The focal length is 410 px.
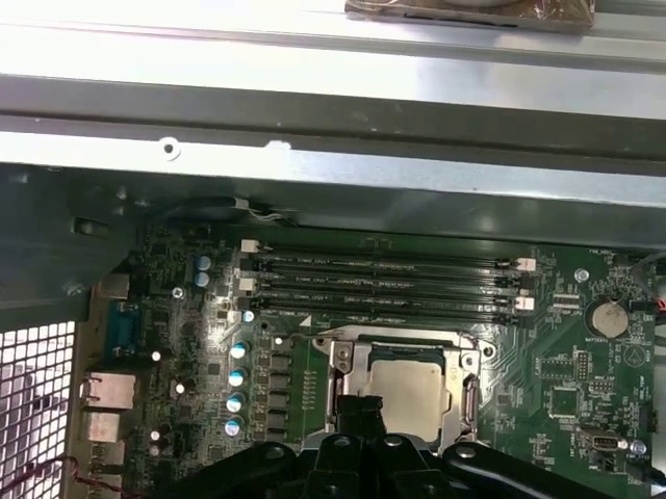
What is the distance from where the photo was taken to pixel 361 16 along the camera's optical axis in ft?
0.876

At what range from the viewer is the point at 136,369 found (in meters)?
0.209

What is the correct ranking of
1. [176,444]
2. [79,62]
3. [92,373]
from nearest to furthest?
[92,373], [176,444], [79,62]

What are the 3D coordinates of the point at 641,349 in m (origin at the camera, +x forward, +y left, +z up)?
(0.233, -0.177, -0.055)

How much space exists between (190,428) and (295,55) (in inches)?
9.28

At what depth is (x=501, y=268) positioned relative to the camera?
230mm

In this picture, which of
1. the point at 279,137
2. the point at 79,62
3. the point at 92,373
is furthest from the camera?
the point at 79,62

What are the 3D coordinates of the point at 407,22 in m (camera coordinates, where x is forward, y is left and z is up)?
(0.267, -0.050, 0.151)

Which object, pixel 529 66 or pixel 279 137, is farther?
pixel 529 66

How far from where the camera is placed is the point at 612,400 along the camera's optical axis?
0.231 metres

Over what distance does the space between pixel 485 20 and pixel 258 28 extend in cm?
14.7

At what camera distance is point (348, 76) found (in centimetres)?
26.7

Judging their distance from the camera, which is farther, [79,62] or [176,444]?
[79,62]

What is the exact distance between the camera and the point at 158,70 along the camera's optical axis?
26.3 cm

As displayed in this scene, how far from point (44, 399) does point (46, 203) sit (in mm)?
98

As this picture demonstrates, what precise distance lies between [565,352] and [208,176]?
0.227m

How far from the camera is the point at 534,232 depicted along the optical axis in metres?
0.205

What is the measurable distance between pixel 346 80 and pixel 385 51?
3.3 centimetres

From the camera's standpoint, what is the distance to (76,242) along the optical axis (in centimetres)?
14.9

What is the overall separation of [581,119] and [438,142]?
31mm

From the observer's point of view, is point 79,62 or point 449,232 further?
point 79,62

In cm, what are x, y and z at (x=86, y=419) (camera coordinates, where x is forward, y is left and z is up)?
(20.1, 12.0, -8.1)

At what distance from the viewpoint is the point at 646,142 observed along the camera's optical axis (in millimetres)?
86
